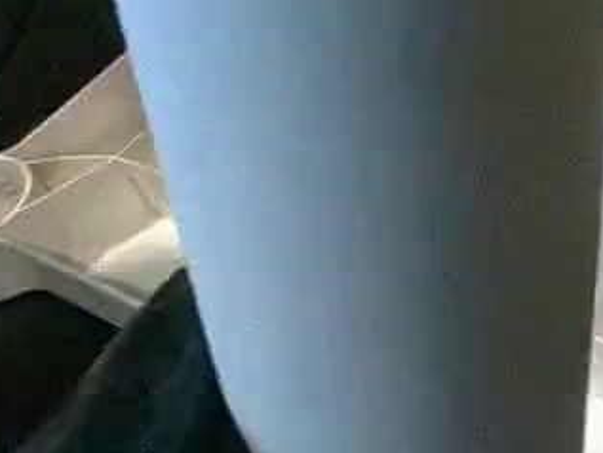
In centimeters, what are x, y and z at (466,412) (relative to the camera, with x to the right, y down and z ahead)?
(1.4, 1.6, 6.3)

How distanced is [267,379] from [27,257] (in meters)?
0.221

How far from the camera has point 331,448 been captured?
6.7 cm

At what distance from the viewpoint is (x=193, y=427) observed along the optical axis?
0.069 m

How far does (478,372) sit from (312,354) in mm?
14

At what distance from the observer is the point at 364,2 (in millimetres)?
48

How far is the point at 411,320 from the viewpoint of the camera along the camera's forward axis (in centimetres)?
5.9

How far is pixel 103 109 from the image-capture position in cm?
31.0

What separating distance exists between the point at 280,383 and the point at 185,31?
31 millimetres

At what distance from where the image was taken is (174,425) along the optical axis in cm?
6.8

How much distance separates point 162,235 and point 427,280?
238 millimetres

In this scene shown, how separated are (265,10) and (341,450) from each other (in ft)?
0.126

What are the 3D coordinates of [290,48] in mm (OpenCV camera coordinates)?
(-1, -12, 51)

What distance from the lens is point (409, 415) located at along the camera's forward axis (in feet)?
0.208

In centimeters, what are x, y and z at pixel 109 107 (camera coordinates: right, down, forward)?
(-7.5, -4.7, 31.1)

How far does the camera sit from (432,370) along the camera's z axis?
61mm

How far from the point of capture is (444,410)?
0.063m
